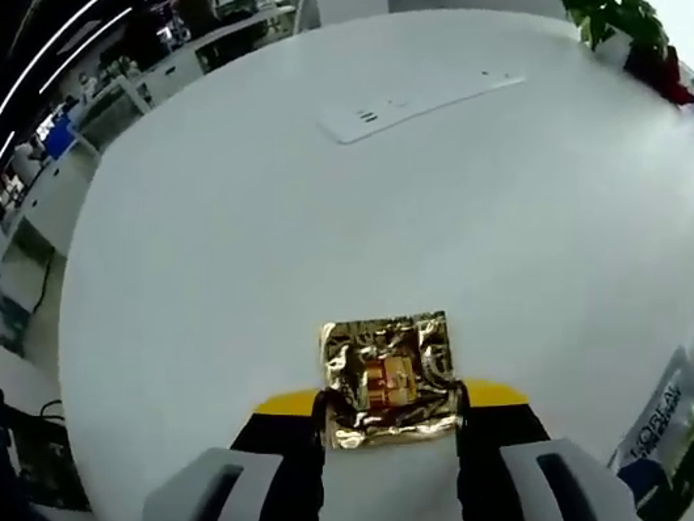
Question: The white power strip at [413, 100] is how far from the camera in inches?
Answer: Roughly 10.4 inches from the viewpoint.

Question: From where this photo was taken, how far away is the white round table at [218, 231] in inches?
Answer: 8.5 inches or so.

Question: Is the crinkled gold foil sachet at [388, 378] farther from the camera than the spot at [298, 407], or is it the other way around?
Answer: The crinkled gold foil sachet at [388, 378] is further away.

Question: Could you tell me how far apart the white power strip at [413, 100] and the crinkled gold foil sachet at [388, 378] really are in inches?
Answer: I'd say 10.9 inches.

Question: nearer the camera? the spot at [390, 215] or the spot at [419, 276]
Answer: The spot at [419, 276] is the nearer one.

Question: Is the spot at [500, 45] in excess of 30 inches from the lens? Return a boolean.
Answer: false

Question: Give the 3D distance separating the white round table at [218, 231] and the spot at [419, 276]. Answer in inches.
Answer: roughly 6.4 inches

